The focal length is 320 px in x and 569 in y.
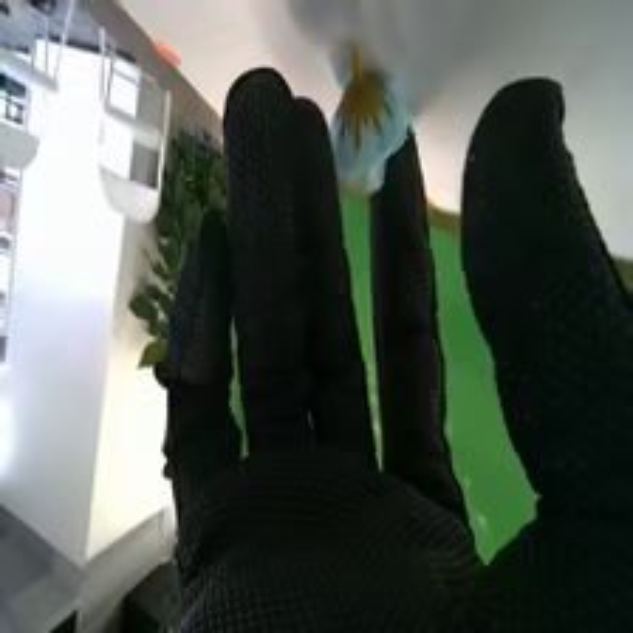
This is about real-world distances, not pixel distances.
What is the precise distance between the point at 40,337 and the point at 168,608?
1.749m

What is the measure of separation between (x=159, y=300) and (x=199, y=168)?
74.4cm

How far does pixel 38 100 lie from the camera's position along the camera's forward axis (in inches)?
106.17

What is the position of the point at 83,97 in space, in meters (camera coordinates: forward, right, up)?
(2.568, -1.918, 0.989)

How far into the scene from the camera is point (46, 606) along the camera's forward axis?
2.301 meters

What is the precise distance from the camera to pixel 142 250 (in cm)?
268.5

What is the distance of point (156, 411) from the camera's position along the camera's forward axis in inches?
120.99

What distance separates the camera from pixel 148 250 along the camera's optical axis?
2.739 meters

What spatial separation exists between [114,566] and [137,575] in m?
0.337

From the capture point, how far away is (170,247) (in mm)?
2745

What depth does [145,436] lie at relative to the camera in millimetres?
2953

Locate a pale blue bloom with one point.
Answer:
(371, 120)

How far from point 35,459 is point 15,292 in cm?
80.3

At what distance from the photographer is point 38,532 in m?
2.549

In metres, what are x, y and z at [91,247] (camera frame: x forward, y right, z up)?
(2.530, -1.820, 0.300)
